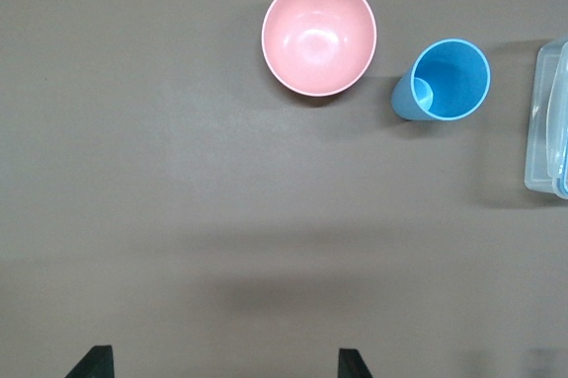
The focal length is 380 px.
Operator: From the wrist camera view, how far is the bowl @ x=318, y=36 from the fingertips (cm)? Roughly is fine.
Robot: Around 44cm, I'd say.
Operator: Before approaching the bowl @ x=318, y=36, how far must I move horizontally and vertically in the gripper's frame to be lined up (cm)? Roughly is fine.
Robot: It's 10cm to the right and 25cm up.
